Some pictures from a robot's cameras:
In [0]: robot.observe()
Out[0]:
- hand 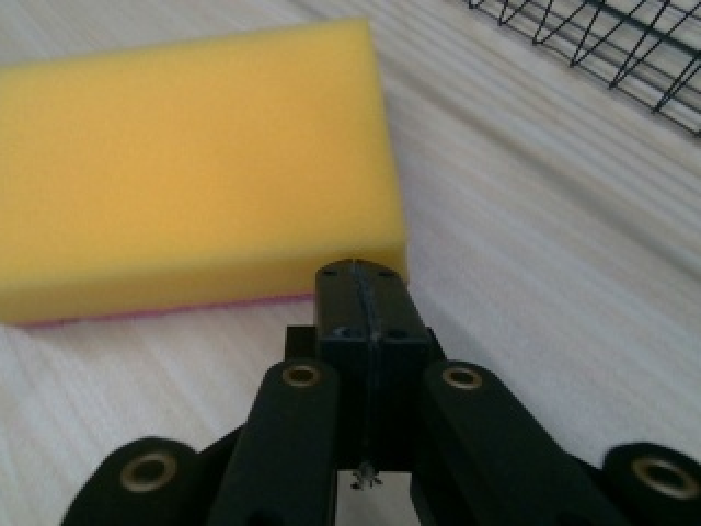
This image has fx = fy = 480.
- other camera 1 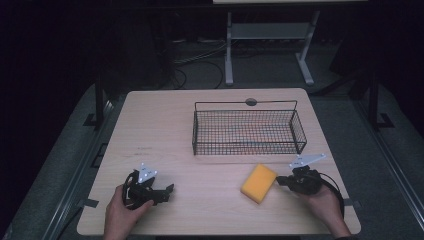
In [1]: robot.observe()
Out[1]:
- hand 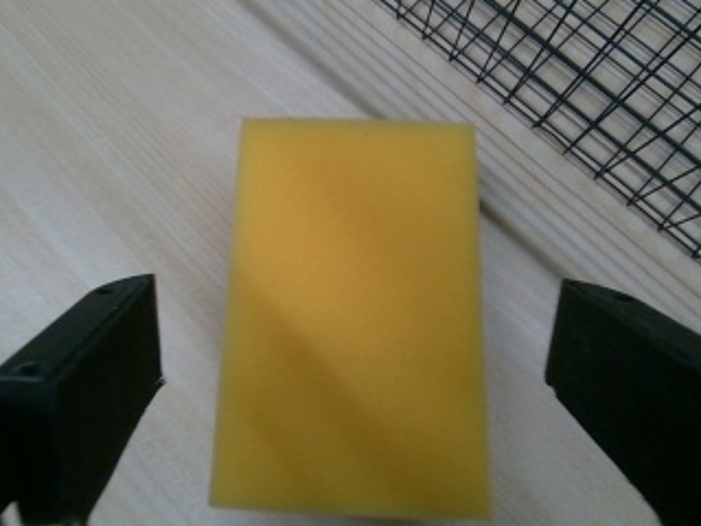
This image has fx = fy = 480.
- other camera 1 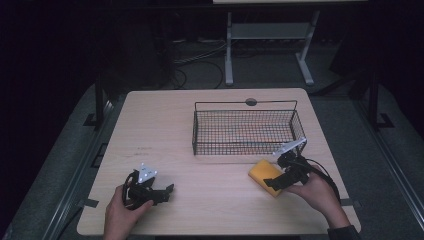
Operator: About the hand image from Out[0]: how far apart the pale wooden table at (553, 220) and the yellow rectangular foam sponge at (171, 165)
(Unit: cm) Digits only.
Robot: 10.1
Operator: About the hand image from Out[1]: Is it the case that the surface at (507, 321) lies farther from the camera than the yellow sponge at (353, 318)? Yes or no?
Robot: yes
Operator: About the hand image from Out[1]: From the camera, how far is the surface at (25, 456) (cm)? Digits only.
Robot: 5.8
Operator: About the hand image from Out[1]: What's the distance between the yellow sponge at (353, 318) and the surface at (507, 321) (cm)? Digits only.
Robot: 6.0
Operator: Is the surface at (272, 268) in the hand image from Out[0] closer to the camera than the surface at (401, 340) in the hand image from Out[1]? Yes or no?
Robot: yes
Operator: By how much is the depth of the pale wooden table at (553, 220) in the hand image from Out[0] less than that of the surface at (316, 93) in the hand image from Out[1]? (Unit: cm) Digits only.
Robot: 4.1
